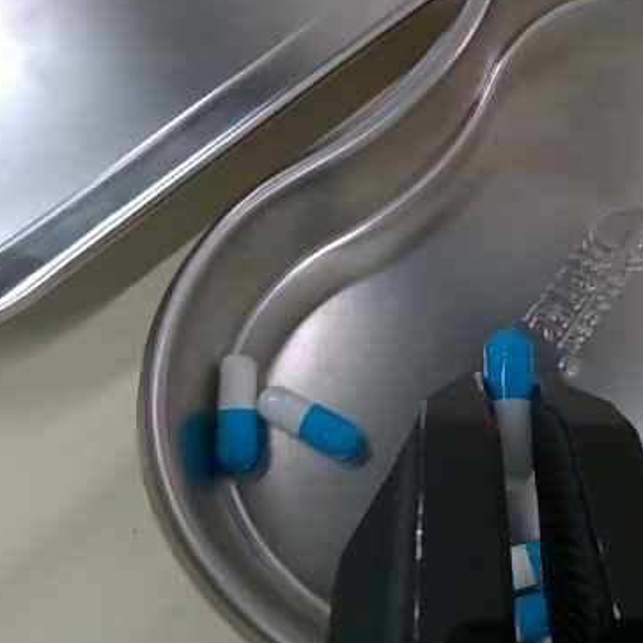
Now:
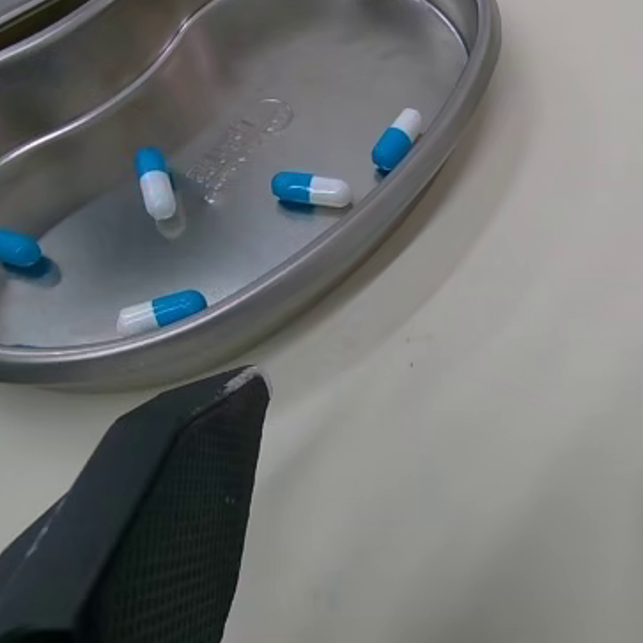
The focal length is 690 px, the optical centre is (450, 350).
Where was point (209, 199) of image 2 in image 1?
[566, 368]
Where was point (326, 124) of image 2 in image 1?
out of view
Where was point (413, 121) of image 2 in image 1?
out of view
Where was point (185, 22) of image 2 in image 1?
[499, 60]
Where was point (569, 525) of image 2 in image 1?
out of view
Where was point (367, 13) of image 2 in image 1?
out of view
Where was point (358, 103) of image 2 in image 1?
out of view
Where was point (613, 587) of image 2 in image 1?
out of view
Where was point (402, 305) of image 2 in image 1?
out of view
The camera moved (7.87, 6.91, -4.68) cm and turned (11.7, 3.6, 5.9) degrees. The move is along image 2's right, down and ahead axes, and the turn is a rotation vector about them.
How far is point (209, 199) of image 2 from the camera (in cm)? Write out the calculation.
Match in image 1: (566, 368)
Lens distortion: small
Without the rotation = (566, 368) rotated by (-11.7, -3.6, -5.9) degrees = (533, 501)
Disparity in x = 533 - 209 = 324 px
Pixels from centre = 533 - 450 = 83 px
Depth = (focal length × move right - pixels from centre × move ahead) / disparity = (690 × 7.87 - 83 × (-4.68)) / 324 = (5430.3 - (-388.44)) / 324 = 5818.74 / 324 = 18.0 cm
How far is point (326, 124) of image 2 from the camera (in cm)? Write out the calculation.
Match in image 1: out of view, so can't triangulate
Estimated depth ≈ 19.5 cm
